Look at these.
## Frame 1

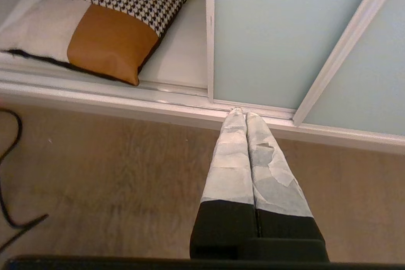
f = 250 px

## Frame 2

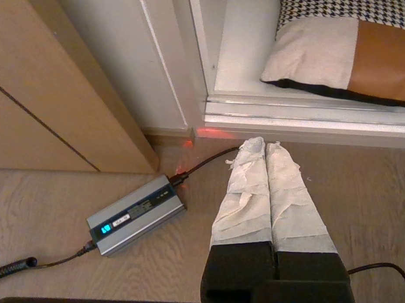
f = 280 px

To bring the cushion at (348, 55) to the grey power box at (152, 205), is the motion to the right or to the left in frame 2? Left.
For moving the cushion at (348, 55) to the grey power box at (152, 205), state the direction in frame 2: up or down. Down.
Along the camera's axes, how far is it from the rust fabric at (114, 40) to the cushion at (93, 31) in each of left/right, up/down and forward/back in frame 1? Left: 5.8 centimeters, up: 2.7 centimeters, forward: 0.7 centimeters.
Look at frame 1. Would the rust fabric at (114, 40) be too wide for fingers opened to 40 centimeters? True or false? False.
